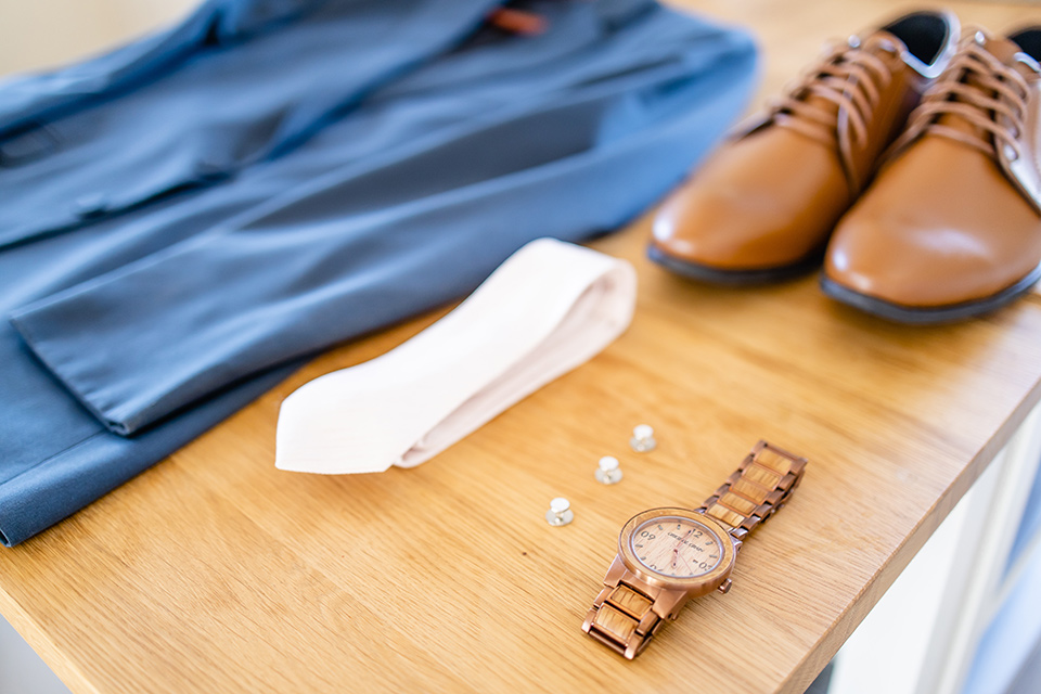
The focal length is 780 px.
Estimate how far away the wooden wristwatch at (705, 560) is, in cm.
34.0
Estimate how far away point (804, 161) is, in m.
0.542
